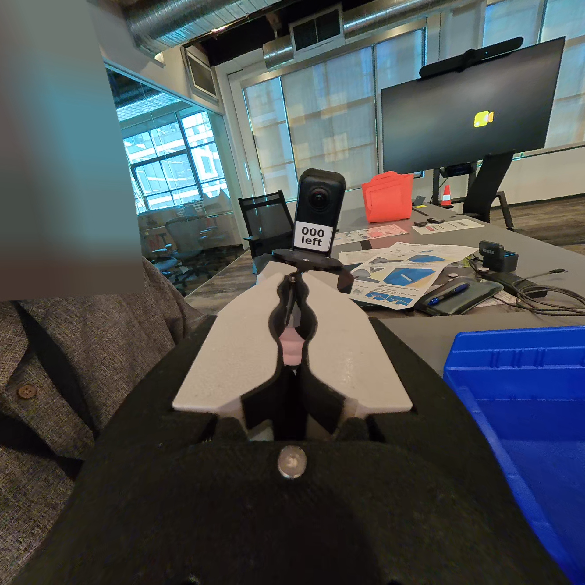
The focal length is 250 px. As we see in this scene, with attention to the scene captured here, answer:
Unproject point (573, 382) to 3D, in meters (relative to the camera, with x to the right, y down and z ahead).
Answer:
(0.340, 0.109, 0.297)

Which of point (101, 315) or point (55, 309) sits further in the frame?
point (101, 315)

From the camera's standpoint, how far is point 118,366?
0.877ft

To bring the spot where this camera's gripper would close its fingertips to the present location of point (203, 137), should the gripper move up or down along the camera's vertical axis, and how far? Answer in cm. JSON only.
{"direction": "up", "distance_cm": 286.7}

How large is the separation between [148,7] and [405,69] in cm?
355.2

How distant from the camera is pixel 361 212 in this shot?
2.36 m

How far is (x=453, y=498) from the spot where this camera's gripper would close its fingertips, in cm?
11.4

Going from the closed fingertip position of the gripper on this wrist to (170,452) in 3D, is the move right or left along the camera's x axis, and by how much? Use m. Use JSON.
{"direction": "left", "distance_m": 0.027}

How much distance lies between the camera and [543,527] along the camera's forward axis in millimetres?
178

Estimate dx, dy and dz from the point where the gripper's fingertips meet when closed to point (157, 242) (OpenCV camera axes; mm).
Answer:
(-2359, -874, 4150)

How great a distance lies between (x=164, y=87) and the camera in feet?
9.66

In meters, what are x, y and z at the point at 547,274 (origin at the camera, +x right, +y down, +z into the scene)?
(0.656, -0.046, 0.632)

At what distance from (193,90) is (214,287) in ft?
9.30

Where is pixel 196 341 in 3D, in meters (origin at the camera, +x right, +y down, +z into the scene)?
(-0.032, 0.017, 0.083)

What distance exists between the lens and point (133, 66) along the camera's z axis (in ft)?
8.35

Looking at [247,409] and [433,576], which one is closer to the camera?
[433,576]

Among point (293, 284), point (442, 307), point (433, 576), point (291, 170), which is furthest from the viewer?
point (291, 170)

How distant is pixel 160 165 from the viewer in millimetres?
4877

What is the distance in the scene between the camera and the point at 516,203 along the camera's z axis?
13.631 feet

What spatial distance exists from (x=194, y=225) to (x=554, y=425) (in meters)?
5.14

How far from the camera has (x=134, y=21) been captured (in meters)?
2.46

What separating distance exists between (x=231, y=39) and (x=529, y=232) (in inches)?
191.82

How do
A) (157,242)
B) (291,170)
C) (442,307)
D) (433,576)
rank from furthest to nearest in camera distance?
(291,170) > (157,242) > (442,307) > (433,576)

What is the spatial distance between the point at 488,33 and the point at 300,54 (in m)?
2.71

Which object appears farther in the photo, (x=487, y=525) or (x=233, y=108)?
(x=233, y=108)

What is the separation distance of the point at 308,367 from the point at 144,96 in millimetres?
5024

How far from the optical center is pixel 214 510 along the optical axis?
0.04 meters
